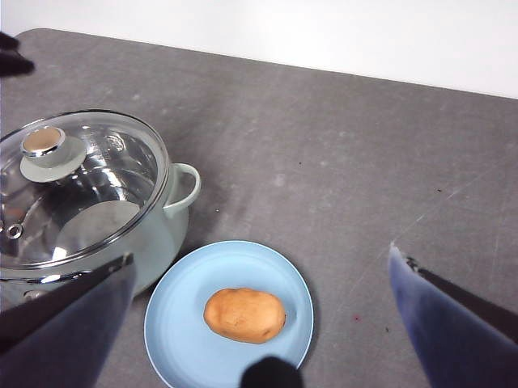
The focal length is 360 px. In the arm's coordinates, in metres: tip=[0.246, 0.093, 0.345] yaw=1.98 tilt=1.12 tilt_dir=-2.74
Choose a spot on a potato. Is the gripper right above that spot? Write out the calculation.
Potato: at (244, 316)
Going straight down, the gripper lands: below the image
Gap right in the image: about -0.017 m
Gap up in the image: about 0.102 m
Image right, in the arm's axes = (cos(yaw), sin(yaw)) = (cos(1.98), sin(1.98)) = (-0.398, 0.917)
Image up, in the arm's axes = (-sin(yaw), cos(yaw)) = (-0.917, -0.398)
Move = gap right * image right + gap up * image up = -0.017 * (-0.398, 0.917) + 0.102 * (-0.917, -0.398) = (-0.087, -0.056) m
Goal = tip + move = (0.246, 0.093) + (-0.087, -0.056) = (0.159, 0.037) m
Distance to move = sqrt((-0.087)^2 + (-0.056)^2) = 0.103 m
Lined up (within 0.02 m)? 0.103 >= 0.02, so no
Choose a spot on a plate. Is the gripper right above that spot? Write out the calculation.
Plate: at (182, 324)
Going straight down, the gripper lands: below the image
Gap right in the image: about -0.094 m
Gap up in the image: about 0.115 m
Image right, in the arm's axes = (cos(yaw), sin(yaw)) = (cos(1.98), sin(1.98)) = (-0.398, 0.917)
Image up, in the arm's axes = (-sin(yaw), cos(yaw)) = (-0.917, -0.398)
Move = gap right * image right + gap up * image up = -0.094 * (-0.398, 0.917) + 0.115 * (-0.917, -0.398) = (-0.068, -0.132) m
Goal = tip + move = (0.246, 0.093) + (-0.068, -0.132) = (0.178, -0.039) m
Distance to move = sqrt((-0.068)^2 + (-0.132)^2) = 0.148 m
Lined up (within 0.02 m)? 0.148 >= 0.02, so no
